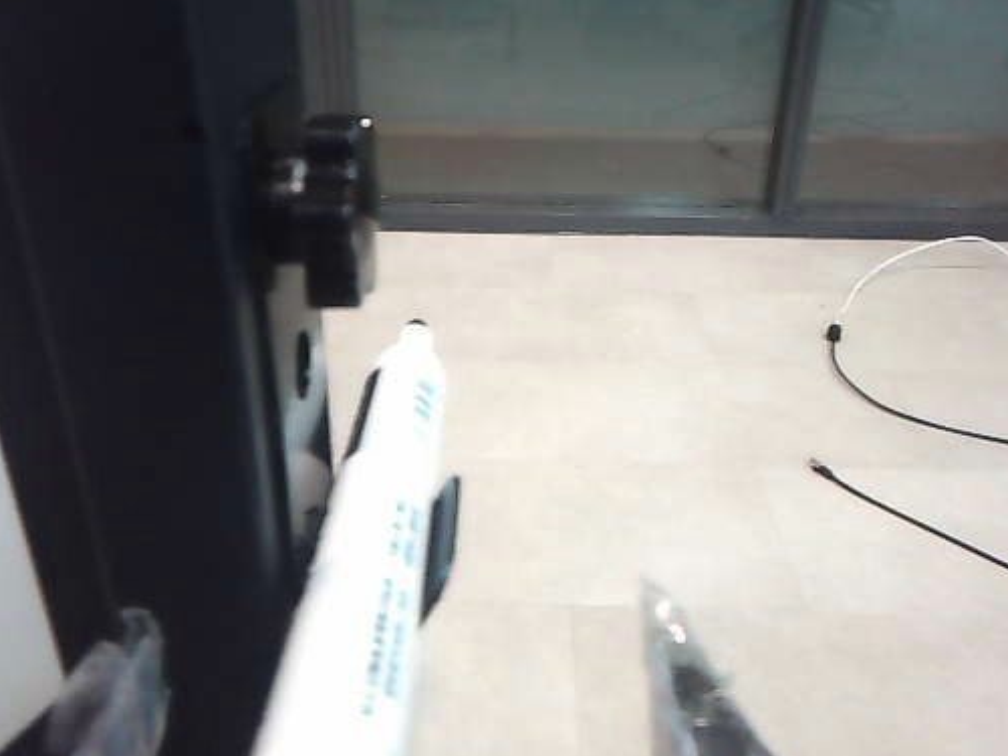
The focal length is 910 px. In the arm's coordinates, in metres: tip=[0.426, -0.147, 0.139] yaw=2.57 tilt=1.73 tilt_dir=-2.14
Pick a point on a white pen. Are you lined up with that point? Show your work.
White pen: at (380, 553)
Going straight down, the gripper lands at: (404, 673)
Error right in the image: about -0.005 m
Error up in the image: about 0.018 m
Image right, in the arm's axes = (cos(yaw), sin(yaw)) = (cos(2.57), sin(2.57)) = (-0.841, 0.541)
Image up, in the arm's axes = (-sin(yaw), cos(yaw)) = (-0.541, -0.841)
Move = error right * image right + error up * image up = -0.005 * (-0.841, 0.541) + 0.018 * (-0.541, -0.841) = (-0.006, -0.018) m
Target = tip + move = (0.426, -0.147) + (-0.006, -0.018) = (0.420, -0.165) m
Distance to move = sqrt((-0.006)^2 + (-0.018)^2) = 0.019 m
Lined up (within 0.02 m)? 0.019 < 0.02, so yes
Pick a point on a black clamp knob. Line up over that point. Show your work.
Black clamp knob: at (327, 198)
Going straight down, the gripper lands at: (404, 673)
Error right in the image: about -0.008 m
Error up in the image: about 0.016 m
Image right, in the arm's axes = (cos(yaw), sin(yaw)) = (cos(2.57), sin(2.57)) = (-0.841, 0.541)
Image up, in the arm's axes = (-sin(yaw), cos(yaw)) = (-0.541, -0.841)
Move = error right * image right + error up * image up = -0.008 * (-0.841, 0.541) + 0.016 * (-0.541, -0.841) = (-0.002, -0.018) m
Target = tip + move = (0.426, -0.147) + (-0.002, -0.018) = (0.424, -0.165) m
Distance to move = sqrt((-0.002)^2 + (-0.018)^2) = 0.018 m
Already lined up (within 0.02 m)? 0.018 < 0.02, so yes
